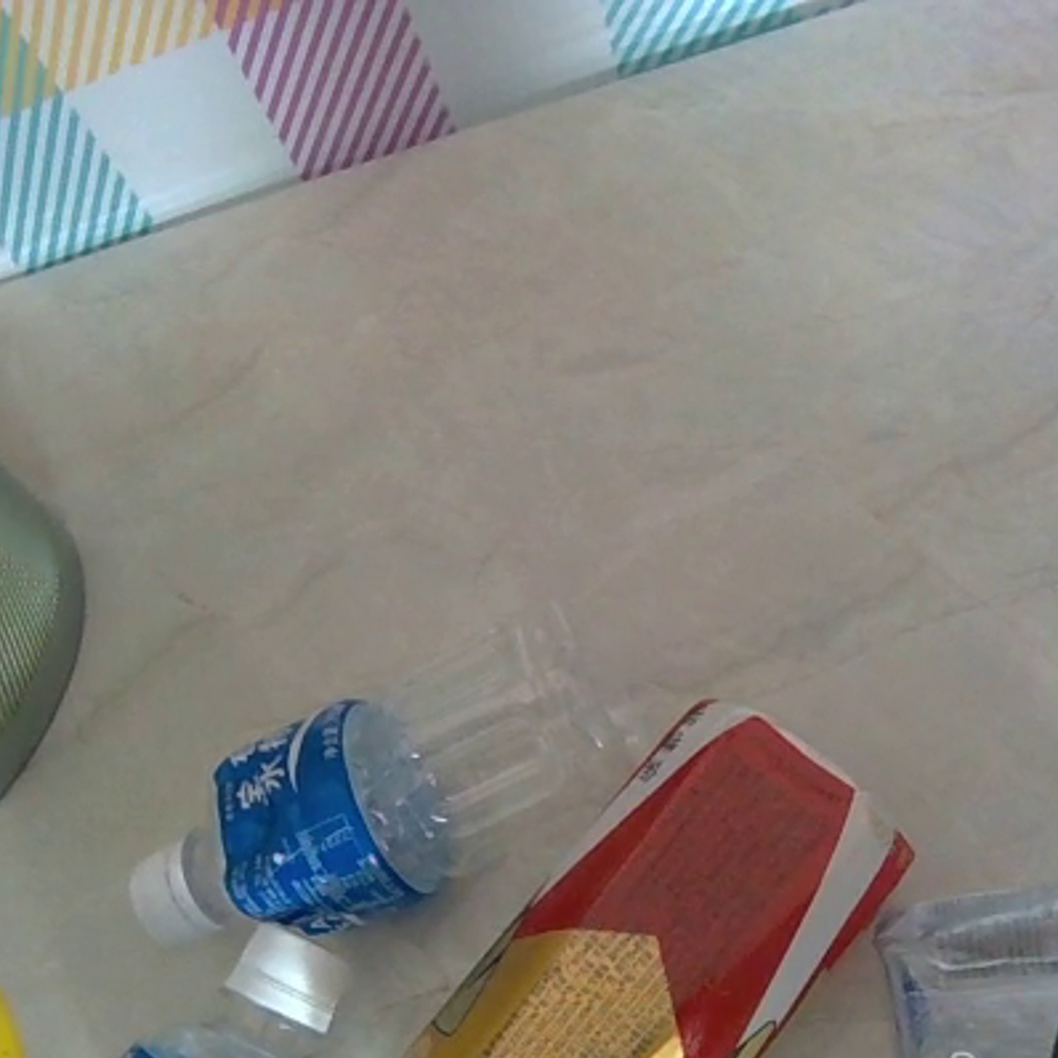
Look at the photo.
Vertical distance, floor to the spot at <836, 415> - 0 in.
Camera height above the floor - 12 in.
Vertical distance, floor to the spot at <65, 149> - 2 in.
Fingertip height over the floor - 8 in.
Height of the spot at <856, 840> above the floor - 2 in.
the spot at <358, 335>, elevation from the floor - 0 in.
